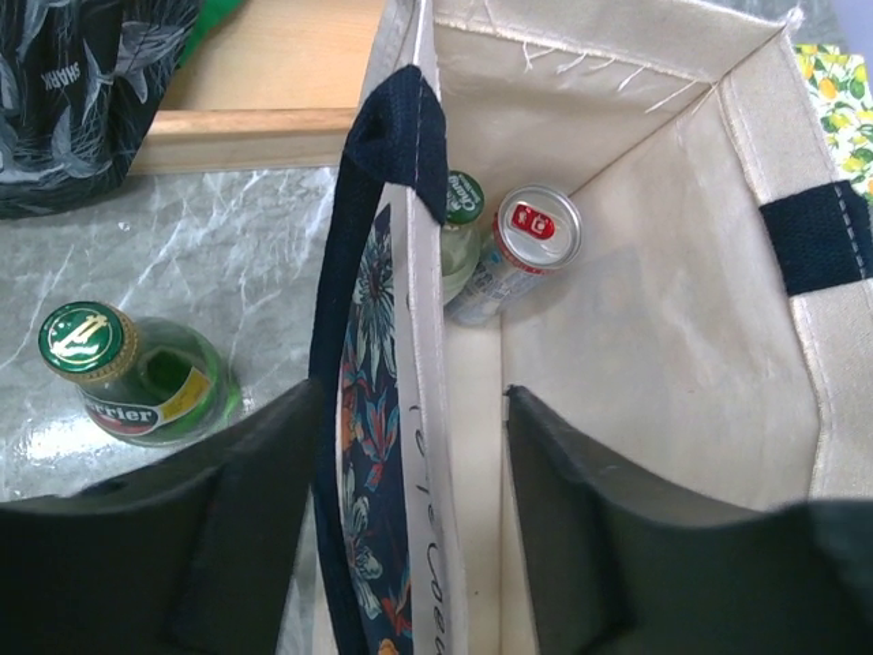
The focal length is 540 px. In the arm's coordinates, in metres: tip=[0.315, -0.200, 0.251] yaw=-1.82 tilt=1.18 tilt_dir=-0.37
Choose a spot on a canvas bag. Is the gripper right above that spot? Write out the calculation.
Canvas bag: pixel (699, 341)
Where the gripper would land: (413, 394)
Error right in the picture ≈ 0.148 m
Error up in the picture ≈ 0.041 m
Picture right, in the arm's axes = (cos(yaw), sin(yaw)) = (cos(-1.82), sin(-1.82)) = (-0.247, -0.969)
Picture up, in the arm's axes = (-sin(yaw), cos(yaw)) = (0.969, -0.247)
Move = error right × picture right + error up × picture up = 0.148 × (-0.247, -0.969) + 0.041 × (0.969, -0.247) = (0.003, -0.154) m
Goal = tip + move = (0.315, -0.200) + (0.003, -0.154) = (0.318, -0.354) m
Distance to move = √(0.003² + (-0.154)²) = 0.154 m
Lined up (within 0.02 m)? 0.154 ≥ 0.02, so no
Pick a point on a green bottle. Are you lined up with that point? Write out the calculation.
Green bottle: pixel (156, 385)
Where the gripper would land: (413, 394)
Error right in the picture ≈ -0.087 m
Error up in the picture ≈ 0.014 m
Picture right, in the arm's axes = (cos(yaw), sin(yaw)) = (cos(-1.82), sin(-1.82)) = (-0.247, -0.969)
Picture up, in the arm's axes = (-sin(yaw), cos(yaw)) = (0.969, -0.247)
Move = error right × picture right + error up × picture up = -0.087 × (-0.247, -0.969) + 0.014 × (0.969, -0.247) = (0.035, 0.081) m
Goal = tip + move = (0.315, -0.200) + (0.035, 0.081) = (0.350, -0.119) m
Distance to move = √(0.035² + 0.081²) = 0.088 m
Lined up (within 0.02 m)? 0.088 ≥ 0.02, so no
